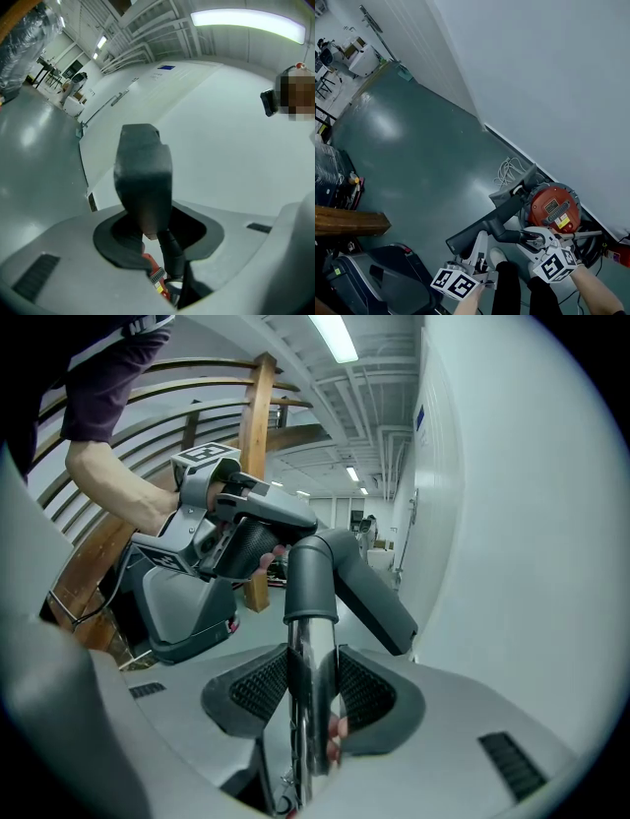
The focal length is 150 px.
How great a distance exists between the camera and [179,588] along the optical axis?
623 mm

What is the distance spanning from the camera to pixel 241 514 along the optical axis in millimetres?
139

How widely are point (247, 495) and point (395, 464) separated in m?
4.13

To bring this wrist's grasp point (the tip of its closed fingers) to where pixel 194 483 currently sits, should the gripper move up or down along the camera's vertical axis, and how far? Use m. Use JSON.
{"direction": "up", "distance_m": 0.129}

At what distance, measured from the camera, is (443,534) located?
1.994 feet

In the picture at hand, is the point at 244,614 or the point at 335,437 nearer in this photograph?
the point at 244,614

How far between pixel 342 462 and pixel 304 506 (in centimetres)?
441.1

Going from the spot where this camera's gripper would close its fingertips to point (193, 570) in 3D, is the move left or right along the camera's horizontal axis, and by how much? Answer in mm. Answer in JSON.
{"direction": "left", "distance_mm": 119}

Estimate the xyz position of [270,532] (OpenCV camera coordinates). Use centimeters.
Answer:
(-4.8, -4.2, 15.7)

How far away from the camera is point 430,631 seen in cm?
57.9

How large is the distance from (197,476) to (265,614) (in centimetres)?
134.0

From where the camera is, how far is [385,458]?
2.59 metres

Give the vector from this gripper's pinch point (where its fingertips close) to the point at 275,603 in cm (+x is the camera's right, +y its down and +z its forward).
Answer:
(-38.6, 30.1, 137.6)

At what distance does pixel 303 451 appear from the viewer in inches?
118.94

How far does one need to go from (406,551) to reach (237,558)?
1832mm

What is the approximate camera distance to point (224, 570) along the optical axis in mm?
144

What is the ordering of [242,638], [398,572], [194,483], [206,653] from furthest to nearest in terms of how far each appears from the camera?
1. [398,572]
2. [242,638]
3. [206,653]
4. [194,483]

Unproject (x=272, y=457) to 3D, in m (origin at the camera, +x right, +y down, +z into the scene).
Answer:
(-1.084, -2.985, 3.291)

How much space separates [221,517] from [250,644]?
1.05m

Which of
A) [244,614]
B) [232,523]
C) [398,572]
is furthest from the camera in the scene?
[398,572]

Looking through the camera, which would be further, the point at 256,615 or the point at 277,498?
the point at 256,615

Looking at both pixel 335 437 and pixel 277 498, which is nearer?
pixel 277 498

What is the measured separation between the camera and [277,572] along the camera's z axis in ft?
6.38

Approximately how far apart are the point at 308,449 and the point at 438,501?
317.9cm

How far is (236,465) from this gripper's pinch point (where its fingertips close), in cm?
17.8

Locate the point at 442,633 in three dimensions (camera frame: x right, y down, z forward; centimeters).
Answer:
(51.7, 25.7, 45.7)

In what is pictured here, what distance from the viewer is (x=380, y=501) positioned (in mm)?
4793
